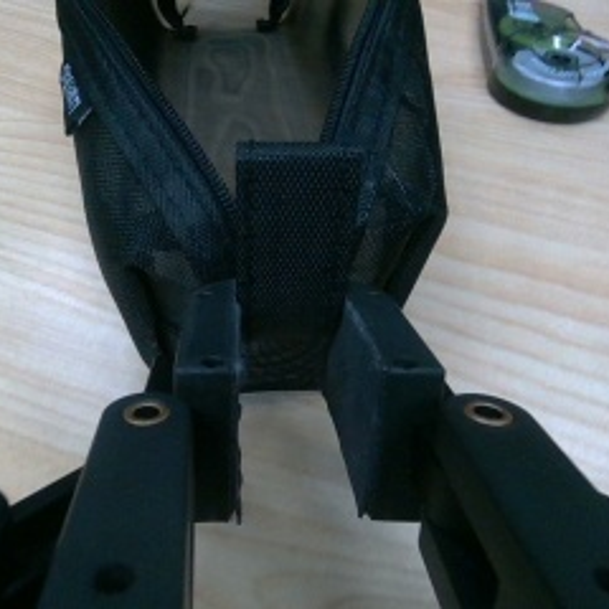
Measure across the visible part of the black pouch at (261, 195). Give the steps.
Actual span: about 6.6 cm
Edges: (85, 195), (442, 195)
Apparent span = 442 - 85 = 357 px
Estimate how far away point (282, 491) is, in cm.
13.4
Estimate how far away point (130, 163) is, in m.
0.10
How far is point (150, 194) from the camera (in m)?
0.10
